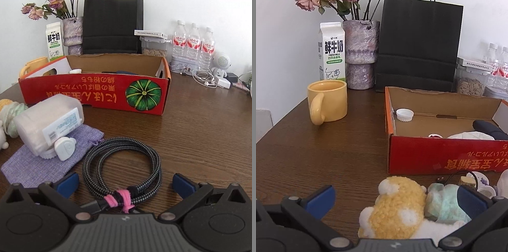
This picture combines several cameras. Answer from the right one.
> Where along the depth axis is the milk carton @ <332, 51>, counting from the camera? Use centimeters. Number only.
53.9
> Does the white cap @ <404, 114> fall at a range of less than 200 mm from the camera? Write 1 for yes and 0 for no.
0
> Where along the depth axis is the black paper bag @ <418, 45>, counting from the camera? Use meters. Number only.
0.559
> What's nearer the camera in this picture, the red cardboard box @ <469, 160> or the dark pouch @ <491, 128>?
red cardboard box
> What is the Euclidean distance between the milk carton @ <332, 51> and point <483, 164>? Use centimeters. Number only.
50.2
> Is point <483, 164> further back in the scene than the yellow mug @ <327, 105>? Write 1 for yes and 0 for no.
0
